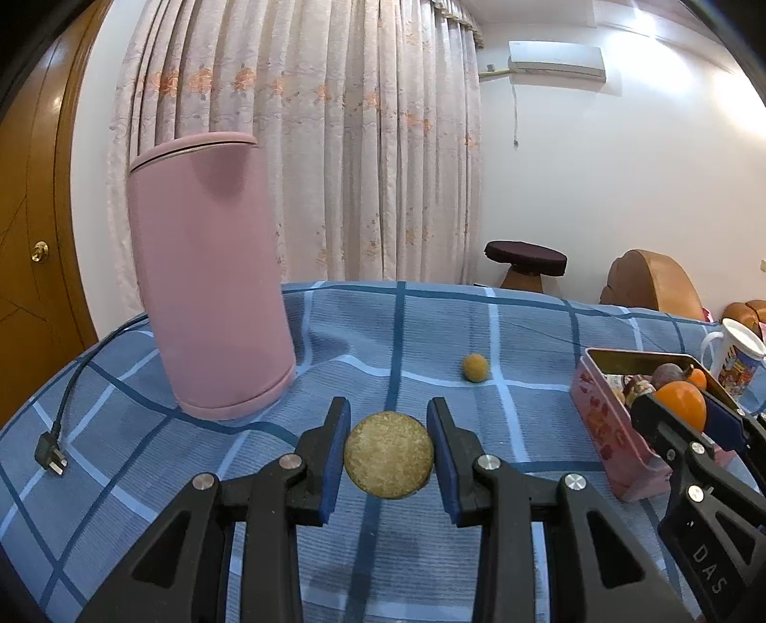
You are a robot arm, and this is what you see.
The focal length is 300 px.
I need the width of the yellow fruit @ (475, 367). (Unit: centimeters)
In reality, the yellow fruit @ (475, 367) is 3.0cm wide.
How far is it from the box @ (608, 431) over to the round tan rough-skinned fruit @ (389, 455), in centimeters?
The direct distance between the box and the round tan rough-skinned fruit @ (389, 455) works out to 19.6cm.
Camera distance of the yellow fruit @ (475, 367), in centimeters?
The z-distance from the camera to the yellow fruit @ (475, 367) is 27.4cm.
